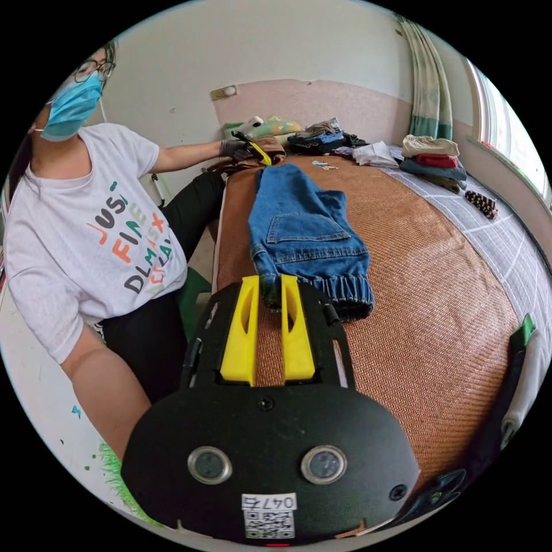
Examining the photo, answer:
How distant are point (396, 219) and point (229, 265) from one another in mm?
610

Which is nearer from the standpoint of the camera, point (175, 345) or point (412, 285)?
point (412, 285)

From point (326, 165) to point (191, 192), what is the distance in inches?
33.74

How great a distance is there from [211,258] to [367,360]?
1.685m

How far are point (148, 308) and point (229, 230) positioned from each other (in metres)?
0.404

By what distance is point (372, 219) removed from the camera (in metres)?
0.490

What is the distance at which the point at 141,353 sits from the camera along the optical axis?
347mm

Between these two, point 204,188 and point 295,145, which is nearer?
point 204,188

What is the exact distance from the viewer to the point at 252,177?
0.841 m

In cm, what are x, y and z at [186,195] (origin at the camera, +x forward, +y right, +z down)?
(77.7, -53.0, -49.3)

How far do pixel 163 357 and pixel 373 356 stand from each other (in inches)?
23.21

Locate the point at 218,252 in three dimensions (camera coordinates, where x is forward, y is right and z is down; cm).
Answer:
(49.5, -19.2, -8.9)

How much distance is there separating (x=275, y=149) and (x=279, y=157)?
0.088m

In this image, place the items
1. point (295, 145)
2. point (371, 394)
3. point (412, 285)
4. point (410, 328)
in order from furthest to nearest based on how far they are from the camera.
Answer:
point (295, 145), point (412, 285), point (410, 328), point (371, 394)

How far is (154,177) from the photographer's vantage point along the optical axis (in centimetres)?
147.7

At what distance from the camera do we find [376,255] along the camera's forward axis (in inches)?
15.71

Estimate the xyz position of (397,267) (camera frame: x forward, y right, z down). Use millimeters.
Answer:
(367, 322, -36)

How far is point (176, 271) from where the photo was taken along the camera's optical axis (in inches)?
24.75

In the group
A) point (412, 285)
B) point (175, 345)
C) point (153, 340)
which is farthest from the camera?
point (175, 345)

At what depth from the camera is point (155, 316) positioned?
458 mm

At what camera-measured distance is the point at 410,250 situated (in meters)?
0.390

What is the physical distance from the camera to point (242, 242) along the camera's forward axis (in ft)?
1.671

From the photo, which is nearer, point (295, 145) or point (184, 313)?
point (184, 313)
